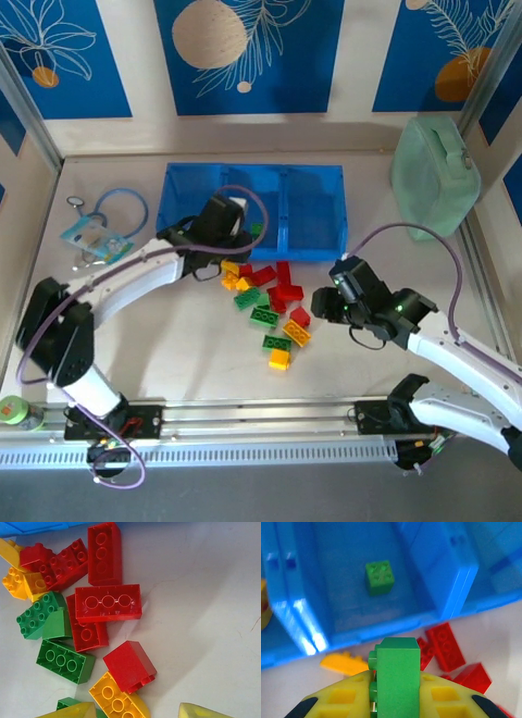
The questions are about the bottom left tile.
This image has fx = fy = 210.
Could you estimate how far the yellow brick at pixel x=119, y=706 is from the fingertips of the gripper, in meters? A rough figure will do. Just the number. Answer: 0.12
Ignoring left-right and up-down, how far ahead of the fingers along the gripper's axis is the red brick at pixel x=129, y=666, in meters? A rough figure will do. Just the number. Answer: 0.09
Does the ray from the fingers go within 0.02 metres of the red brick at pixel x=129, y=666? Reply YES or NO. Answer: NO
